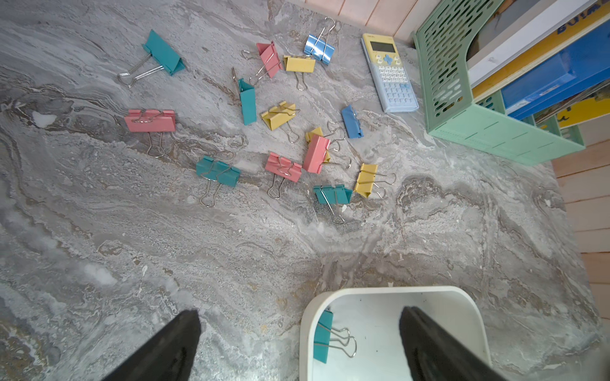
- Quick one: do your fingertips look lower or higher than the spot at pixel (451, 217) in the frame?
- The fingertips are lower in the frame.
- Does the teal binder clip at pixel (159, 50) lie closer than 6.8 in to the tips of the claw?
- nope
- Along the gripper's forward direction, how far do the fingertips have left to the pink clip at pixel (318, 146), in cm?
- 24.0 cm forward.
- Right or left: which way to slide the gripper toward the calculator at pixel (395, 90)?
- My answer: right.
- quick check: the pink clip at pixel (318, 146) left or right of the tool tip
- Looks like right.
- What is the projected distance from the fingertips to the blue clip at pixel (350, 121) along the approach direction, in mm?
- 308 mm from the fingertips.
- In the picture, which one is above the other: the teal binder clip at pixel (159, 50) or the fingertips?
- In the picture, the teal binder clip at pixel (159, 50) is above the fingertips.
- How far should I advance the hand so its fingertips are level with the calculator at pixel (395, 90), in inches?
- Roughly 15.1 in.
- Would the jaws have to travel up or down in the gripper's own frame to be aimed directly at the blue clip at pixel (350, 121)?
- It's up.
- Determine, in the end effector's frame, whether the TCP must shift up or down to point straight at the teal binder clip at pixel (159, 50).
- It's up.
